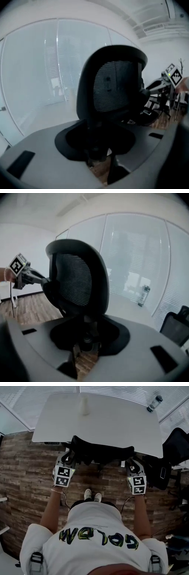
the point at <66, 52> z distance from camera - 63.8cm
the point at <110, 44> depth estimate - 94.8cm
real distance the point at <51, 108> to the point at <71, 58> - 74.9cm
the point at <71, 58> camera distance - 69.2cm
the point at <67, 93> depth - 76.9cm
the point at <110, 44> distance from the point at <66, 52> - 96.5cm
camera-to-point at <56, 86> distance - 67.5cm
